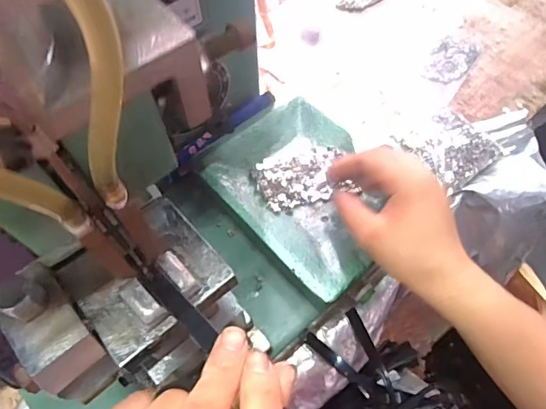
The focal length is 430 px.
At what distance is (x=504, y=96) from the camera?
2.134 ft

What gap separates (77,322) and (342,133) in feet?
1.044

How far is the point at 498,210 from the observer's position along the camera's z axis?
522 mm

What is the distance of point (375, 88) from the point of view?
0.627m

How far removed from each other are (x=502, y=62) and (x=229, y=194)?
566 millimetres

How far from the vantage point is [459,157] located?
51.5cm

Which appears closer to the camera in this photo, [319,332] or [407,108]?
[319,332]

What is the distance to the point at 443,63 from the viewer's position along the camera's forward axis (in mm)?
655

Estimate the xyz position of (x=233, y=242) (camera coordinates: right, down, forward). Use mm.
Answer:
(-37, 37, 432)

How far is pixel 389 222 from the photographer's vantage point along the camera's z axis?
0.329 meters

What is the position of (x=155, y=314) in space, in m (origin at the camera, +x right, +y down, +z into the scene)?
(-0.062, 0.059, 0.239)

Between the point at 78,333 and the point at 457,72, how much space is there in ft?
2.065

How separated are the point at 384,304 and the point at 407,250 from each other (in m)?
0.160

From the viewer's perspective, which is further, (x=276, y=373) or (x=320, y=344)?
(x=320, y=344)

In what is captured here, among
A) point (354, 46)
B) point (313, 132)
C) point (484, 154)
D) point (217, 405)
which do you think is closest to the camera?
point (217, 405)

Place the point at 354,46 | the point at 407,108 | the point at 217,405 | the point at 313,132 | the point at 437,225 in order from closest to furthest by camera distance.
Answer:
the point at 217,405
the point at 437,225
the point at 313,132
the point at 407,108
the point at 354,46

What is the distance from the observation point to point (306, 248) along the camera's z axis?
1.318ft

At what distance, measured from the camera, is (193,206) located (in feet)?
1.557

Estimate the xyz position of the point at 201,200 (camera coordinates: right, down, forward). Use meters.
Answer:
(-0.075, -0.005, 0.475)

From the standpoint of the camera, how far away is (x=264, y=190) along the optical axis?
17.11 inches

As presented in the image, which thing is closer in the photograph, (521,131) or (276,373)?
(276,373)

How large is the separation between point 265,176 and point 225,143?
0.178 ft

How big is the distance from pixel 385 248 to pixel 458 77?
444 millimetres
